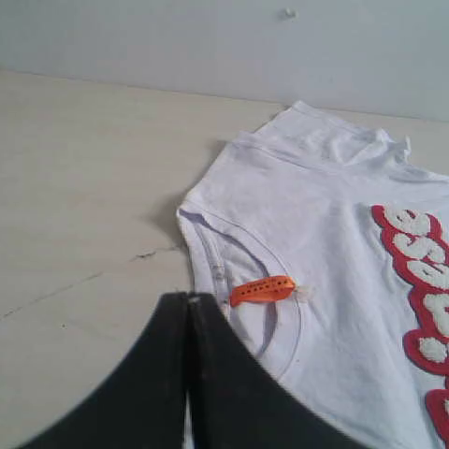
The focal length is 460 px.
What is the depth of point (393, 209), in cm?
47.7
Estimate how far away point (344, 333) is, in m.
0.335
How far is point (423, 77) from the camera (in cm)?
65.2
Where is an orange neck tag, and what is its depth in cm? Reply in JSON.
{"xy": [271, 289], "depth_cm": 34.1}
